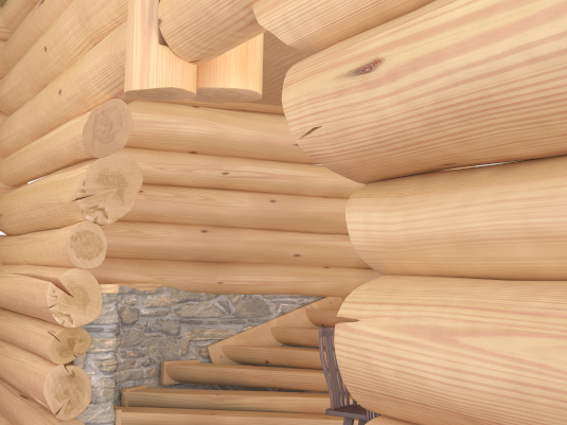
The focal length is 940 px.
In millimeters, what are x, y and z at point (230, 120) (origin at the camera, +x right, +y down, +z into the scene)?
(-507, -873, 8982)

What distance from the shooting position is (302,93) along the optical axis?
3300mm

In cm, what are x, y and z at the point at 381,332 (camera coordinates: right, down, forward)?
(29, 36, 282)

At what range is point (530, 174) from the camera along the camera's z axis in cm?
255

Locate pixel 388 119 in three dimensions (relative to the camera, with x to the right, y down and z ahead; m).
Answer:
(0.31, -0.28, 2.86)

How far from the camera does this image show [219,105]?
9.05m

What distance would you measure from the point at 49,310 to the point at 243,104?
10.3 ft

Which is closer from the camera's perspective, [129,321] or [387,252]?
[387,252]

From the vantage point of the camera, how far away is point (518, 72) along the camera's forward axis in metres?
2.33

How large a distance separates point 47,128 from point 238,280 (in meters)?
2.38

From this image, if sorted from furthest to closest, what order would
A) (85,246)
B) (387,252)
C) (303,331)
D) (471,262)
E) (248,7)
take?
(303,331), (85,246), (248,7), (387,252), (471,262)

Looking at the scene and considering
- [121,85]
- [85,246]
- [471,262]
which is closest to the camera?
[471,262]

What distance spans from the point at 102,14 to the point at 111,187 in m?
1.29

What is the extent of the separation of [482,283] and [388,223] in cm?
49

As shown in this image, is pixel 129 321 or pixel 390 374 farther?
pixel 129 321

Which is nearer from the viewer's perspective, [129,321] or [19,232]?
[129,321]

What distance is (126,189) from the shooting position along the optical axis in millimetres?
6893

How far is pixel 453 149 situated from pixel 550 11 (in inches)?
23.5

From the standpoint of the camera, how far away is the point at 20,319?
8.37m

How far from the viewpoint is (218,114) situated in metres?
8.95

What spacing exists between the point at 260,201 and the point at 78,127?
2.94 metres

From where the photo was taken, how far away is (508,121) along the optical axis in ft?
8.12

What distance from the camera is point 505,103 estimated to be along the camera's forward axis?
7.97 ft
